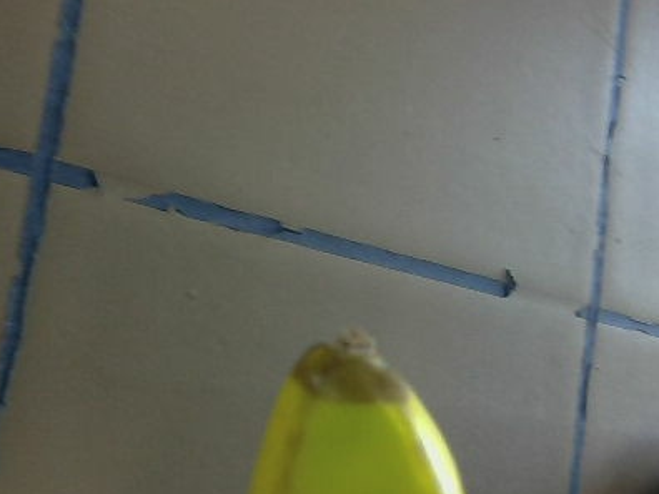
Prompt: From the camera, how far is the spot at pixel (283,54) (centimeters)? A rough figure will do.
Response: The camera is 41 cm from the spot at pixel (283,54).

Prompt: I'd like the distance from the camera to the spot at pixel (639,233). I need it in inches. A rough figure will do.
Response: 24 in or so.

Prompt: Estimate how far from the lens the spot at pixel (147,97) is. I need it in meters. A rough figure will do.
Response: Around 0.36 m.

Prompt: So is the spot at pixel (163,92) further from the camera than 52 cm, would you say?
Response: no

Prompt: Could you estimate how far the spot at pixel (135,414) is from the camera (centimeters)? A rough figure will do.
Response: Estimated at 36 cm.

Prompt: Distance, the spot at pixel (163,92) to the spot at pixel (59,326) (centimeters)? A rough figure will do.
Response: Close to 12 cm.

